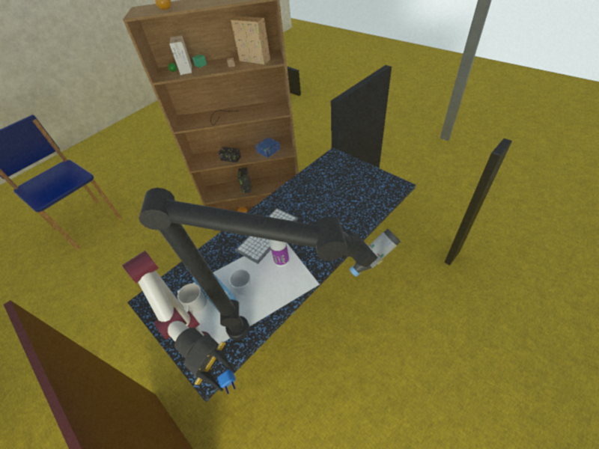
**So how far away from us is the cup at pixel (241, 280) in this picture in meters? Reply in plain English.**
Around 1.31 meters.

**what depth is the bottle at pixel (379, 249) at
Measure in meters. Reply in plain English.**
The depth is 0.92 meters.

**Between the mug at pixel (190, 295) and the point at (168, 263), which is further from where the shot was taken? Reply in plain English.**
Farther: the point at (168, 263)

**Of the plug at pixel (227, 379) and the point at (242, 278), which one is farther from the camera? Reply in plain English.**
The point at (242, 278) is the more distant one.

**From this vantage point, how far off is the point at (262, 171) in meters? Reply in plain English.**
Roughly 2.43 meters from the viewpoint.

